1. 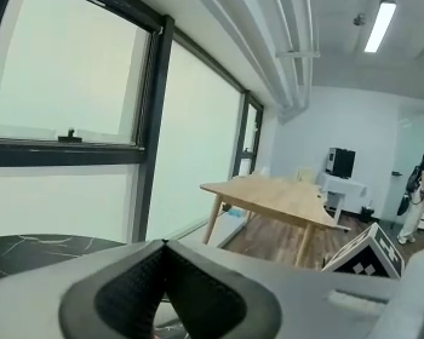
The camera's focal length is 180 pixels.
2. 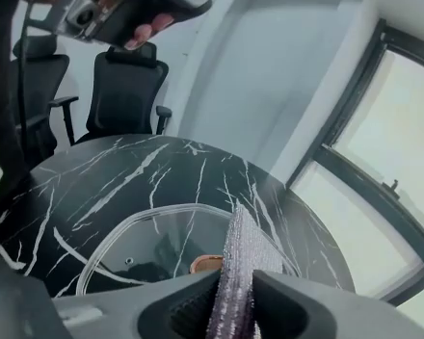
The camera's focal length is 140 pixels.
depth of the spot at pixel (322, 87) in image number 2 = 0.42 m
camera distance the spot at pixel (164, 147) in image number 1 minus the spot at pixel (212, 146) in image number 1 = -0.67 m
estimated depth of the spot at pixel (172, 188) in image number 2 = 0.31 m
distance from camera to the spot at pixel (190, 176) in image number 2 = 0.37 m
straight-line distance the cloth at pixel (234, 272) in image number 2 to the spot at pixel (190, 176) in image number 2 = 0.30 m
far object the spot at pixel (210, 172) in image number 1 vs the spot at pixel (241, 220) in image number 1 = the spot at pixel (241, 220) in image number 1
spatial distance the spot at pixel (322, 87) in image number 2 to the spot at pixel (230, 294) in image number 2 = 0.66 m
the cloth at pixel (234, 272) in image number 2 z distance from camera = 0.08 m
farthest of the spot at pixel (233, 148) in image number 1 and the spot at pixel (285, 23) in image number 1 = the spot at pixel (233, 148) in image number 1
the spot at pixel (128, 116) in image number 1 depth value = 0.94 m
